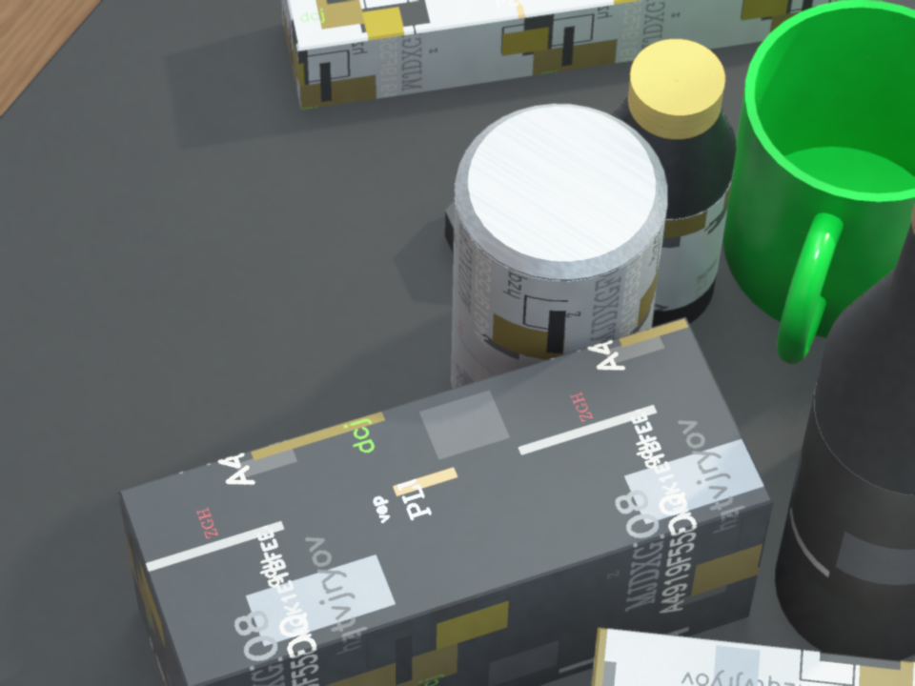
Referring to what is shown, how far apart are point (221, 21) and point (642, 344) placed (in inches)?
9.89

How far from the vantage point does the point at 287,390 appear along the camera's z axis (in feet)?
3.37

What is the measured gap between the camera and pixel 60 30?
6.458 ft

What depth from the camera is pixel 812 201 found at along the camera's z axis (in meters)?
0.98

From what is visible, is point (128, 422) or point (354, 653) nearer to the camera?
point (354, 653)

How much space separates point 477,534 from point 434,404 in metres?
0.05

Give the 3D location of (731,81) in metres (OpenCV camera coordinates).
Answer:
(0.101, -0.096, 1.099)

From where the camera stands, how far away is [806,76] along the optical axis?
1.04 meters

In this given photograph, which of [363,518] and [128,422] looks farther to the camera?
[128,422]

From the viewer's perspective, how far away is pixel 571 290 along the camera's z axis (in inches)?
36.15

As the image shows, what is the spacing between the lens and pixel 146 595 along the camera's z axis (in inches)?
36.59

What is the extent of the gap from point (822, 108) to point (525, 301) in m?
0.18

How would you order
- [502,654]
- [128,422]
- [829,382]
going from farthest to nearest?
[128,422] > [502,654] > [829,382]

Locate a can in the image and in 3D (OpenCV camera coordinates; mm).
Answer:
[553, 238], at (29, -32, 916)

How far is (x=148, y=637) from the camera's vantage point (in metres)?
0.98

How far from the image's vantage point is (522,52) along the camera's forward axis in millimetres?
1086

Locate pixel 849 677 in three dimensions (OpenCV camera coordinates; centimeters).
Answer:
(11.7, 10.0, 89.2)

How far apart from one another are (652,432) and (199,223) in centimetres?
21.5
